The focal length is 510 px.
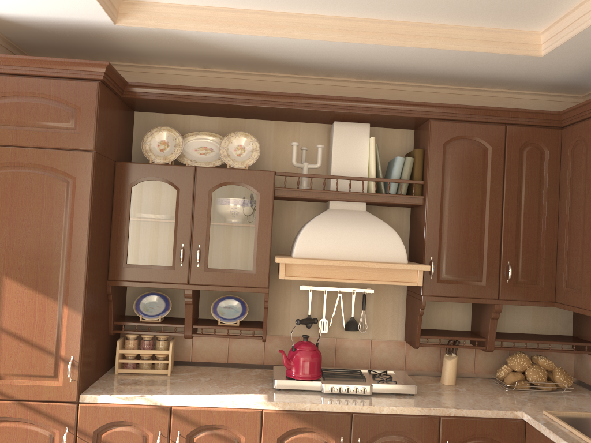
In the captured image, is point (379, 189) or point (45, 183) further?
point (379, 189)

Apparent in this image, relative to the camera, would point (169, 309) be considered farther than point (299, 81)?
No

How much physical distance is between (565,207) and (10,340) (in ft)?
8.96

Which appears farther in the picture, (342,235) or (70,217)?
(342,235)

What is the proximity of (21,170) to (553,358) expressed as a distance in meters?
2.98

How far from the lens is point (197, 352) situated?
2.86m

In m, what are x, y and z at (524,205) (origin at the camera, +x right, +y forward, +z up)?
(1.20, 2.69, 0.08)

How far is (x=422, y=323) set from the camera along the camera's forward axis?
2944 mm

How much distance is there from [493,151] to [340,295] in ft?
3.69

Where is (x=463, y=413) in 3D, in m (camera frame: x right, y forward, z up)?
(0.77, 2.35, -0.88)

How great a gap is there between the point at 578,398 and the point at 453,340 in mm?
660

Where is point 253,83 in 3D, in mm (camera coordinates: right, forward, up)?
(-238, 2909, 786)

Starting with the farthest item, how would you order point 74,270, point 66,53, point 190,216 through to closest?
1. point 66,53
2. point 190,216
3. point 74,270

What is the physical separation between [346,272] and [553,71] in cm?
148

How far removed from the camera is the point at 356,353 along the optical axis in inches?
115

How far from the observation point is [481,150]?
2682mm

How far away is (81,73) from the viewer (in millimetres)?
2273

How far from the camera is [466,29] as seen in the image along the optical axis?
7.79ft

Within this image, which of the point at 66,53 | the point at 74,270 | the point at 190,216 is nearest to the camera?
the point at 74,270

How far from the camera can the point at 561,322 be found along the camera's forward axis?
2.99 meters

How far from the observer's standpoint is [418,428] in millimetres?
2321

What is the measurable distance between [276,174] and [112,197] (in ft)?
2.74

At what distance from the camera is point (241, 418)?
228 centimetres
